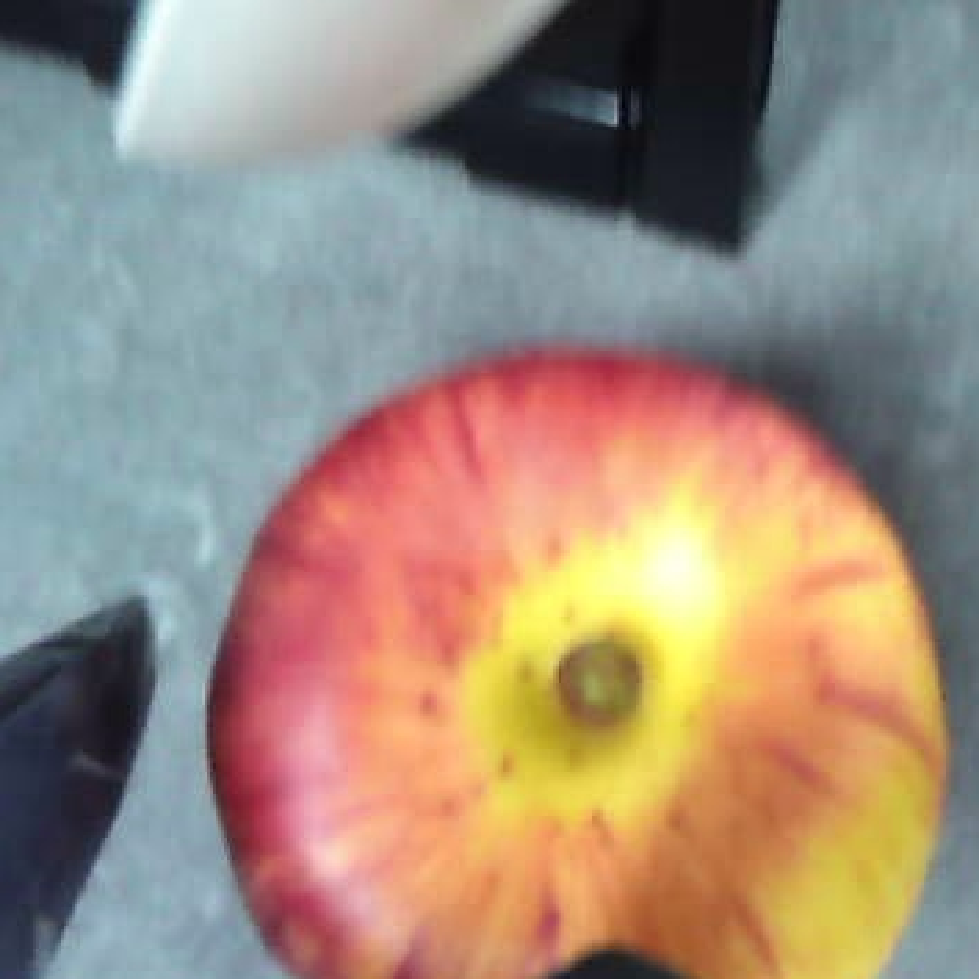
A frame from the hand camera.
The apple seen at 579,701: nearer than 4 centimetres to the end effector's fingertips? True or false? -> True
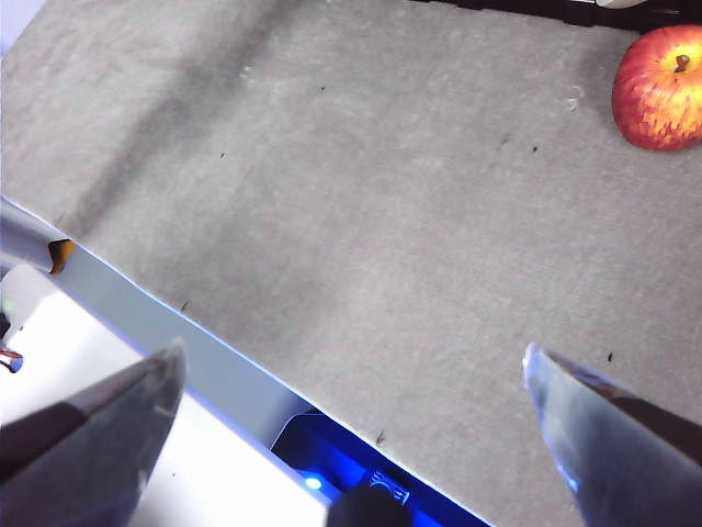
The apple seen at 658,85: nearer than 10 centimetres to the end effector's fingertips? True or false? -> False
